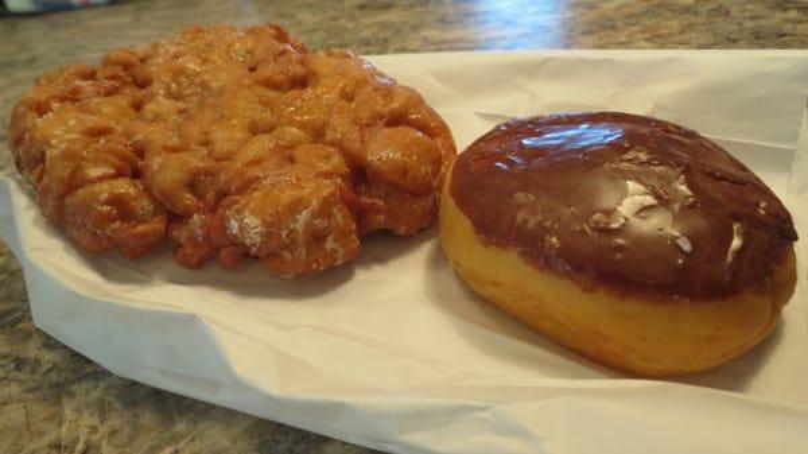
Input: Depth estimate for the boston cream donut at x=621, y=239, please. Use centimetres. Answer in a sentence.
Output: The distance from the camera to the boston cream donut at x=621, y=239 is 23 cm.
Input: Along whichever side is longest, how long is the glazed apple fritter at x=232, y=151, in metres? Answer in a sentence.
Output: Based on the photo, the length of the glazed apple fritter at x=232, y=151 is estimated at 0.13 m.
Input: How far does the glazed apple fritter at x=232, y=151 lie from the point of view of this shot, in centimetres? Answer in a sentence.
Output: Along the camera's viewing axis, the glazed apple fritter at x=232, y=151 is 27 cm out.
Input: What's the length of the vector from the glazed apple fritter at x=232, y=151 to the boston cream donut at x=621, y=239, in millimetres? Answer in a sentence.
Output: A straight line from the glazed apple fritter at x=232, y=151 to the boston cream donut at x=621, y=239 would be 114 mm long.
